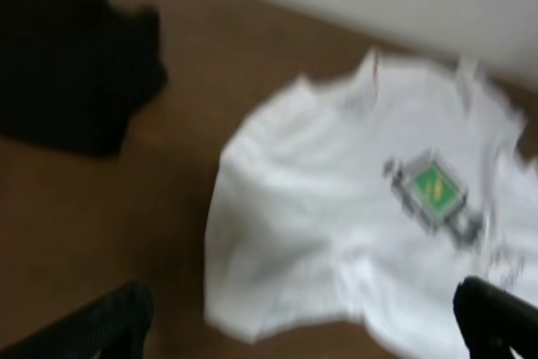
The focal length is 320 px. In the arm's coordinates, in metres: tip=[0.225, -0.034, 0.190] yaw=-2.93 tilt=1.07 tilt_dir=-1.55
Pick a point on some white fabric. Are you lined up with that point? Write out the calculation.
White fabric: at (323, 255)
Spot straight below the gripper: (217, 353)
Error right in the picture ≈ 0.091 m
Error up in the picture ≈ 0.090 m
Picture right, in the arm's axes = (cos(yaw), sin(yaw)) = (cos(-2.93), sin(-2.93)) = (-0.978, -0.210)
Picture up, in the arm's axes = (-sin(yaw), cos(yaw)) = (0.210, -0.978)
Move = error right · picture right + error up · picture up = 0.091 · (-0.978, -0.210) + 0.090 · (0.210, -0.978) = (-0.070, -0.107) m
Target = tip + move = (0.225, -0.034) + (-0.070, -0.107) = (0.155, -0.141) m
Length of the move = √((-0.070)² + (-0.107)²) = 0.128 m
Lined up (within 0.02 m)? 0.128 ≥ 0.02, so no
